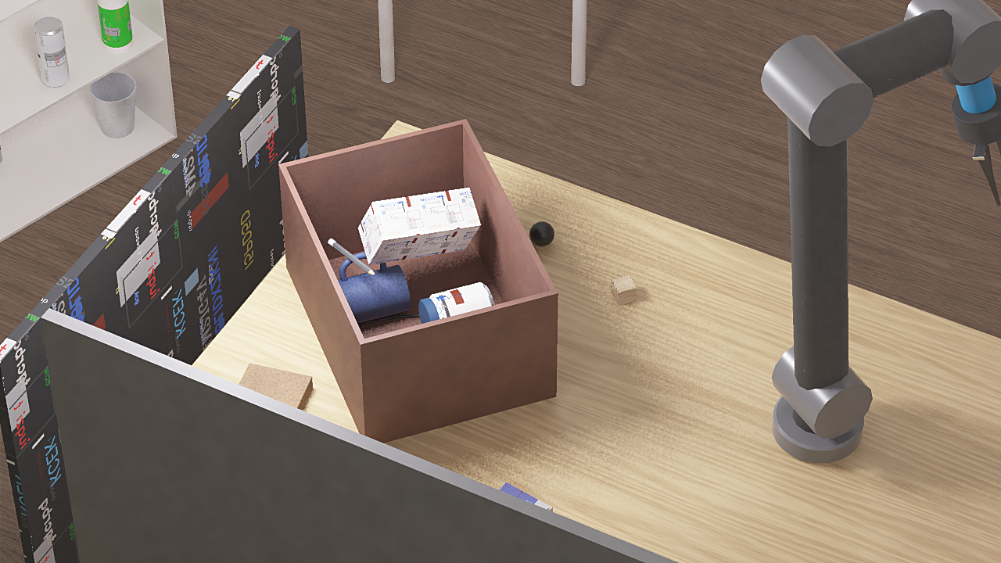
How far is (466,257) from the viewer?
183.74 inches

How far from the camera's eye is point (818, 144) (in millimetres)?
3877

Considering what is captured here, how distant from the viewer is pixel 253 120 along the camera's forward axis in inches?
190.92

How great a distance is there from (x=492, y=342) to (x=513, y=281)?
198 millimetres

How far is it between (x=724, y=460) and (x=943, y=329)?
1.440 ft

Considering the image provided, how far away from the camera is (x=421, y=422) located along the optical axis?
173.02 inches

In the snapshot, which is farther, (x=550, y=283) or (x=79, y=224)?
(x=79, y=224)

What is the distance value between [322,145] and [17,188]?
59.4cm

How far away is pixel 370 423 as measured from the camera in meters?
4.357

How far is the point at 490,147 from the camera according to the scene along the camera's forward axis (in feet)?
19.107

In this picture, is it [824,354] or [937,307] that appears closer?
[824,354]

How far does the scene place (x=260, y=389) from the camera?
4439mm

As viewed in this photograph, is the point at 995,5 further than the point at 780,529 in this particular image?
Yes

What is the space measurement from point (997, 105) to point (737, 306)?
63.6 centimetres

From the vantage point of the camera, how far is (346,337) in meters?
4.318

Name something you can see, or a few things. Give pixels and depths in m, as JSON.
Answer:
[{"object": "ball", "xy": [541, 234], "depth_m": 4.660}, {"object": "pencil", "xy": [351, 256], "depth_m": 4.511}]

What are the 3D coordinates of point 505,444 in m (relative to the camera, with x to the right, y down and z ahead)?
(0.007, 0.240, 4.394)

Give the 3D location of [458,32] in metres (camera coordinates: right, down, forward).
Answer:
(-0.085, -0.506, 6.068)
